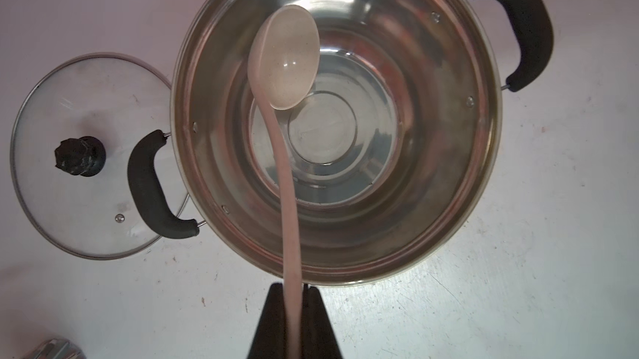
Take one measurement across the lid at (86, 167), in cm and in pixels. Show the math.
True size ≈ 24.8 cm
Edges: (79, 255), (97, 54)
Size in the image = √((97 - 79)² + (255 - 54)²) = 202 px
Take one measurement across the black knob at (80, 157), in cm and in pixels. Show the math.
True size ≈ 3.8 cm
Edges: (79, 139), (82, 175)
Size in the image = √((82 - 79)² + (175 - 139)²) = 36 px
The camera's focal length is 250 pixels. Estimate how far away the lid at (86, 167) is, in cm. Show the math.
Depth = focal length · true size / size in the image = 250 · 24.8 / 202 = 30.7 cm
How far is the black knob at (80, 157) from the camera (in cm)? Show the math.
Depth = focal length · true size / size in the image = 250 · 3.8 / 36 = 26.4 cm
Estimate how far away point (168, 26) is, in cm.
32.2
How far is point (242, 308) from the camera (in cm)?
32.2
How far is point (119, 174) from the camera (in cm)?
32.3
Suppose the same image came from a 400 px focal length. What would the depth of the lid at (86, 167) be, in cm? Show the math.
Depth = focal length · true size / size in the image = 400 · 24.8 / 202 = 49.1 cm
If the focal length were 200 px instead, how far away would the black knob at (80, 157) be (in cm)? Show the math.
Depth = focal length · true size / size in the image = 200 · 3.8 / 36 = 21.1 cm
